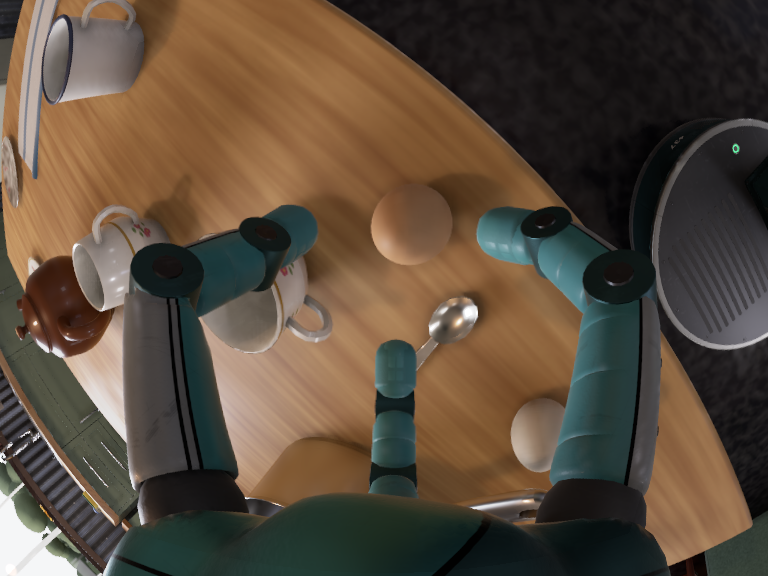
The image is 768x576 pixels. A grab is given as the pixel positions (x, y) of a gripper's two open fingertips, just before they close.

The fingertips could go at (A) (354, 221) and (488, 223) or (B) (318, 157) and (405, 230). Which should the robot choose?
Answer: A

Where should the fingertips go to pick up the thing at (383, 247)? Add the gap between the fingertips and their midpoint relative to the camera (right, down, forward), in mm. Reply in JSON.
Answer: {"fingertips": [[379, 174], [455, 265]], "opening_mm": 63, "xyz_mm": [18, -36, 188]}

